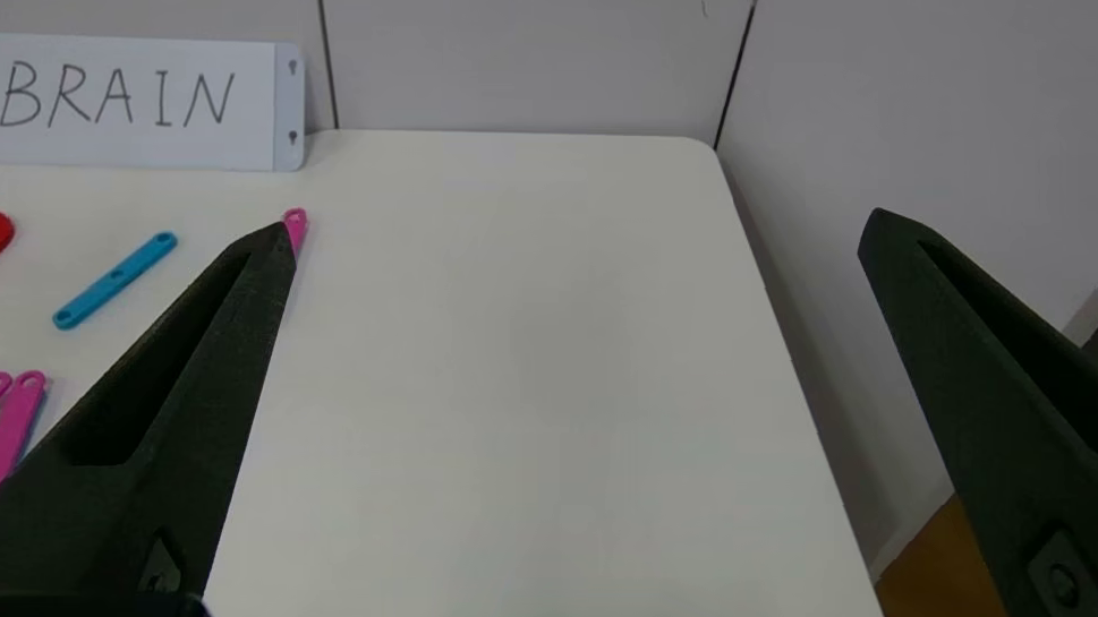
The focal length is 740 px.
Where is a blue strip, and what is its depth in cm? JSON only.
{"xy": [110, 284], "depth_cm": 57.6}
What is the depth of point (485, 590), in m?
0.427
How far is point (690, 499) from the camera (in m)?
0.475
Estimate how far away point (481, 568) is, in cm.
43.7
